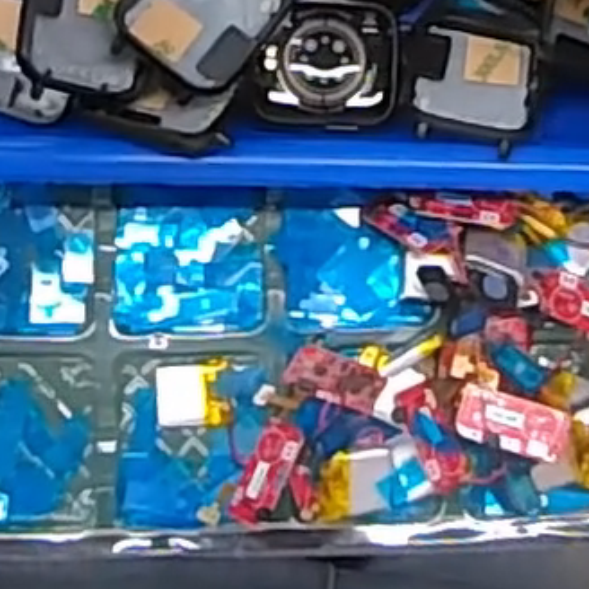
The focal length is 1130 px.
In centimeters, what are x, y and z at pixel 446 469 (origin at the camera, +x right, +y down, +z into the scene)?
(4.1, 4.8, 31.5)

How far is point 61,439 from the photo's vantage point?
1.083 ft

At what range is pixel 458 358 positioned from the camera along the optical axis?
313 millimetres

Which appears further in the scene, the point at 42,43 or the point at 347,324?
the point at 347,324

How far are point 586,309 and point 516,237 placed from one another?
28 mm

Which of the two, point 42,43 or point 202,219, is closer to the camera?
point 42,43

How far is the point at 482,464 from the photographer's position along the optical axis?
0.327m

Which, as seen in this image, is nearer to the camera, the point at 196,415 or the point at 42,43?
the point at 42,43

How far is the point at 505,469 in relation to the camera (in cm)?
32.4

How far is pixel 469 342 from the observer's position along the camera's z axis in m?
0.313

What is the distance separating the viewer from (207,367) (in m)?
0.330

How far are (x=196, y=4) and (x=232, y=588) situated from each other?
1.007ft

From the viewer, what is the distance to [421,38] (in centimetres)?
31.2

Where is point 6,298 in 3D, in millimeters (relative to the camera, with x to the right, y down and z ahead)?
(-83, 1, 330)

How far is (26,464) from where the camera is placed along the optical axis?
328 mm

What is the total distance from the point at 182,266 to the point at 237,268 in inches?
0.63

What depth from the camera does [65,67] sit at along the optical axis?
291 millimetres

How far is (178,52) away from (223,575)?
0.968 ft

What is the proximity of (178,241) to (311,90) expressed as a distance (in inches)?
2.39

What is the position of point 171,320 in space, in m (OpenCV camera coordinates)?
(-0.035, 0.007, 0.327)
